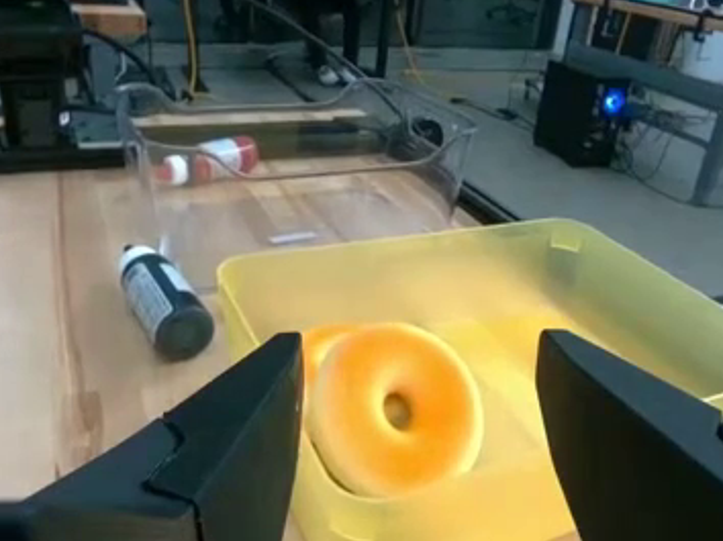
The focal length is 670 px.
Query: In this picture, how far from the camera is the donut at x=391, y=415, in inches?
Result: Roughly 11.9in.
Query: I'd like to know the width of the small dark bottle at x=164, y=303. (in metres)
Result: Roughly 0.034m.
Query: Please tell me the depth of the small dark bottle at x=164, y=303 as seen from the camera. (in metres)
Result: Roughly 0.381m.
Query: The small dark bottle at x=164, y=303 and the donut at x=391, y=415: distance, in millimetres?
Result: Roughly 157mm.
